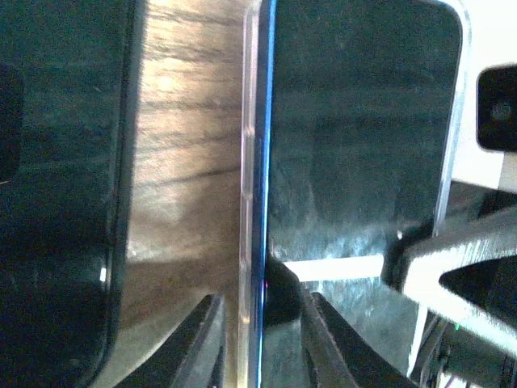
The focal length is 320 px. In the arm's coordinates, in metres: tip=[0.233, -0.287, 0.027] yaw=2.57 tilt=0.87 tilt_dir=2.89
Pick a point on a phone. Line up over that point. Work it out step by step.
Phone: pixel (352, 97)
Going straight down, the gripper lands at: (263, 312)
Gap right in the image ≈ 0.024 m
Gap up in the image ≈ 0.062 m
Image right, in the arm's axes = (cos(yaw), sin(yaw)) = (cos(2.57), sin(2.57)) = (-0.841, 0.541)
Image up, in the arm's axes = (-sin(yaw), cos(yaw)) = (-0.541, -0.841)
Move = gap right × image right + gap up × image up = 0.024 × (-0.841, 0.541) + 0.062 × (-0.541, -0.841) = (-0.054, -0.039) m
New position = tip + move = (0.233, -0.287) + (-0.054, -0.039) = (0.179, -0.326) m
Length of the move = √((-0.054)² + (-0.039)²) = 0.067 m
Already lined up (within 0.02 m)? 0.067 ≥ 0.02, so no
